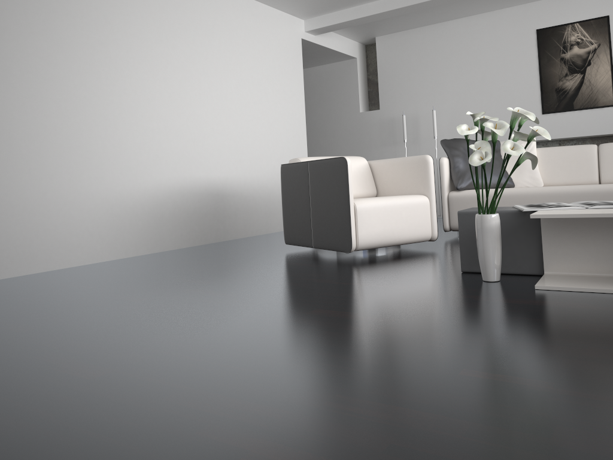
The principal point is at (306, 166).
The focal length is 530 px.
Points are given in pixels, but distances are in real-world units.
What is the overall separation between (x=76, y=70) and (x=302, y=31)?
10.4 ft

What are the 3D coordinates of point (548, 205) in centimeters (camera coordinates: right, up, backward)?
(118, -19, -257)

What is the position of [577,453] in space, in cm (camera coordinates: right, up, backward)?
(47, -50, -92)

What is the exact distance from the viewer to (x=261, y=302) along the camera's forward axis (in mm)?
2248

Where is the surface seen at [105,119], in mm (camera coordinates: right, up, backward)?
(-1540, 361, -4029)

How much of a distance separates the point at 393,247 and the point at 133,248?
6.70ft

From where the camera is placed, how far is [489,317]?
71.6 inches

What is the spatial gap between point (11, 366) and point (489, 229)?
194 centimetres

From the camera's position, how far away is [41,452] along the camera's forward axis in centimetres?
102

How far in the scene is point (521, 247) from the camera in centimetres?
255

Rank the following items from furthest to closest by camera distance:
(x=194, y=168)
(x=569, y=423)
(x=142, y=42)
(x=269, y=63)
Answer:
(x=269, y=63) > (x=194, y=168) > (x=142, y=42) > (x=569, y=423)

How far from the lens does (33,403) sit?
4.16ft

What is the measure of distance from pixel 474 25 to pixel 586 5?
124 centimetres

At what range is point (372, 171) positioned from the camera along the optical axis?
13.8ft

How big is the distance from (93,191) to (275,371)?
116 inches

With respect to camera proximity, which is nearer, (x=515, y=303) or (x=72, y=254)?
(x=515, y=303)

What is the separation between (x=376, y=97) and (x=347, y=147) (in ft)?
2.73

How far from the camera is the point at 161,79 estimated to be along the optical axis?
452cm

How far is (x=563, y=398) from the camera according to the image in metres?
1.14

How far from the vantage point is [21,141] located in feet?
11.5

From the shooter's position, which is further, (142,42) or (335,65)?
(335,65)

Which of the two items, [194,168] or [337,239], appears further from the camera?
[194,168]

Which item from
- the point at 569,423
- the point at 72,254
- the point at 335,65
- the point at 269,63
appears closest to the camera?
the point at 569,423
